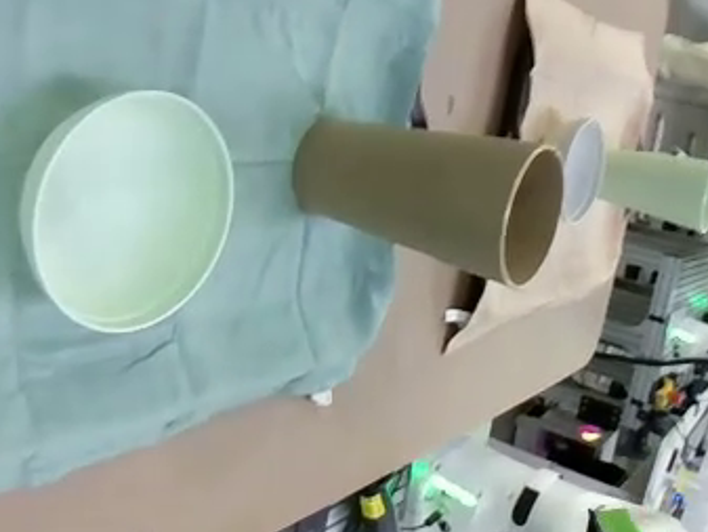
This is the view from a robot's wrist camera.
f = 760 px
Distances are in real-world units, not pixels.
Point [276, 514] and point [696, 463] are 225.5 cm apart.
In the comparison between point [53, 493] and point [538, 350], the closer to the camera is point [53, 493].
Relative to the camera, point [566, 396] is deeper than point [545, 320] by 162.7 cm.
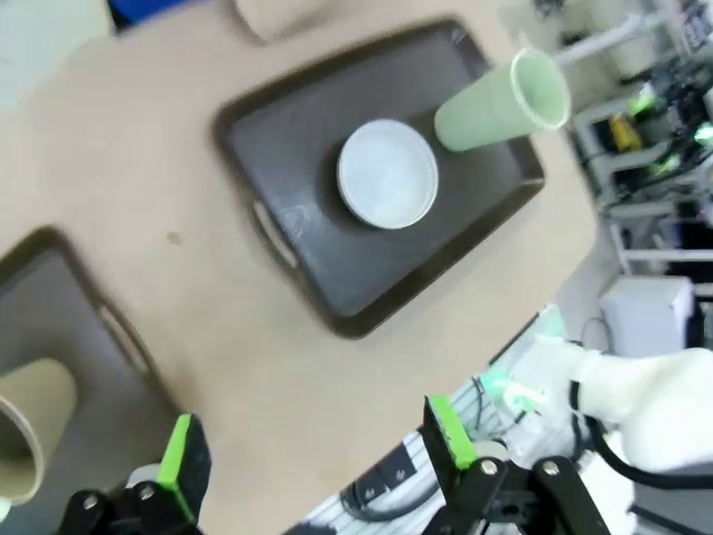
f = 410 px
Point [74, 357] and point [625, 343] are 245.1 cm apart.
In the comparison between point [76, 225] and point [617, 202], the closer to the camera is point [76, 225].
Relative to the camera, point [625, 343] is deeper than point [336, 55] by 152.0 cm.
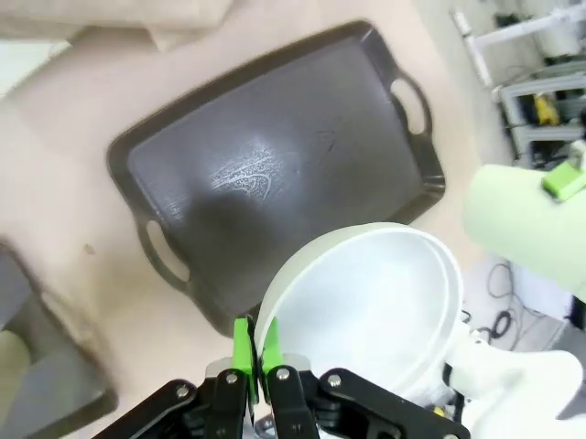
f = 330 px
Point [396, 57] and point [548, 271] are 39.3 cm apart.
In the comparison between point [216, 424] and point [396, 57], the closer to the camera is point [216, 424].
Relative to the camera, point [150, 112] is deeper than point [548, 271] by 19.2 cm.
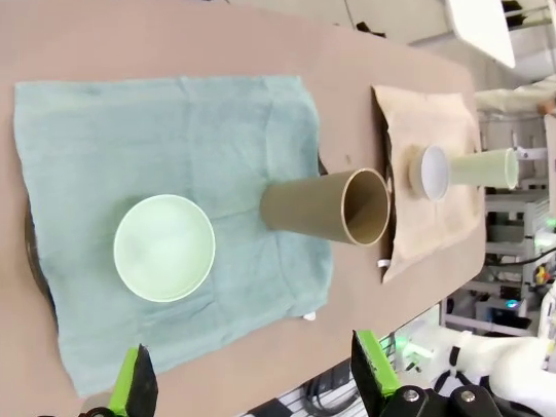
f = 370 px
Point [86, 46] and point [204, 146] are 19.5 cm apart.
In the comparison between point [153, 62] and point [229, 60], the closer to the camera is point [153, 62].
